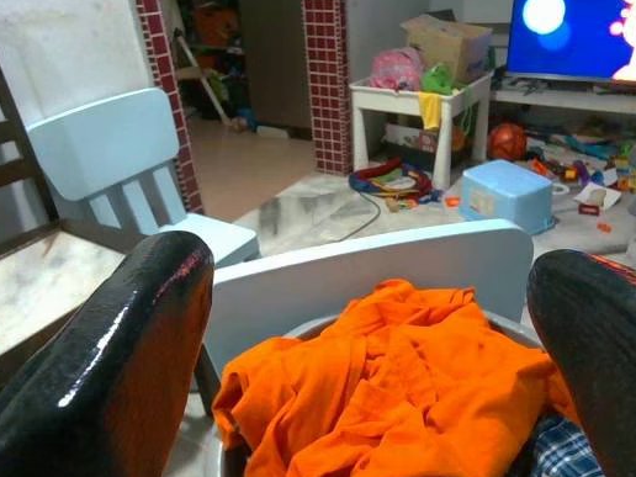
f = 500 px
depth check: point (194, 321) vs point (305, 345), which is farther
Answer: point (305, 345)
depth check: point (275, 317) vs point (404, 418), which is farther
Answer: point (275, 317)
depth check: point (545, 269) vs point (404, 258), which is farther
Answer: point (404, 258)
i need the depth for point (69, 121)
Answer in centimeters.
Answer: 115.3cm
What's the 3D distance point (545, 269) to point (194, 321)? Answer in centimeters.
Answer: 6.8cm
